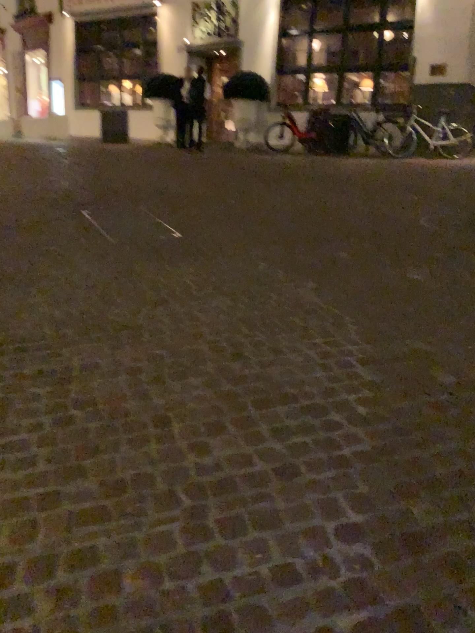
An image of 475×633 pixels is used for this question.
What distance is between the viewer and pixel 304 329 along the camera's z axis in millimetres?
2943

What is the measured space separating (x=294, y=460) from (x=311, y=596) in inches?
21.5

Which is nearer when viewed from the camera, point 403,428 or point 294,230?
point 403,428

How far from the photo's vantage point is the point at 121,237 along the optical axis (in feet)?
14.6

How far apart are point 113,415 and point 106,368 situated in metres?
0.39

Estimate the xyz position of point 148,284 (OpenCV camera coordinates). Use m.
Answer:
(-0.59, -0.17, 3.50)

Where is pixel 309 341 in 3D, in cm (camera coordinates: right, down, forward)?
(39, 17, 280)

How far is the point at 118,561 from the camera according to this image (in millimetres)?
1478

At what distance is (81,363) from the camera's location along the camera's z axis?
98.5 inches

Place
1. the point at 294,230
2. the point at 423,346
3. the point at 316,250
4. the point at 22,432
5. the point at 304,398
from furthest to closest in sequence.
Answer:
the point at 294,230 → the point at 316,250 → the point at 423,346 → the point at 304,398 → the point at 22,432

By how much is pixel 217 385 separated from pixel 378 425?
717mm

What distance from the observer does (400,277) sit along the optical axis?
12.6 ft

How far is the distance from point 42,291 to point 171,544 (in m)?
2.21

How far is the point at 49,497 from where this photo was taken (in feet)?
5.54

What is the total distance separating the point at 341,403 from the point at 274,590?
3.22 ft

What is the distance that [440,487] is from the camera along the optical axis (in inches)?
71.1

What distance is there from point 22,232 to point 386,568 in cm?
400

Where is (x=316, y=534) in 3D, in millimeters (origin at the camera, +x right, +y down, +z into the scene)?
(245, 688, 1602)

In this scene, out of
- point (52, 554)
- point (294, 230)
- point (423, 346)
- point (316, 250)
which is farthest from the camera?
point (294, 230)

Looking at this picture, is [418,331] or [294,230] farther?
[294,230]

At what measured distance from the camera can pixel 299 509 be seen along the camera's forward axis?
1.69m

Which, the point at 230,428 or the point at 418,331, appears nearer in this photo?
the point at 230,428

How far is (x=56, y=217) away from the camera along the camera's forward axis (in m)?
4.95
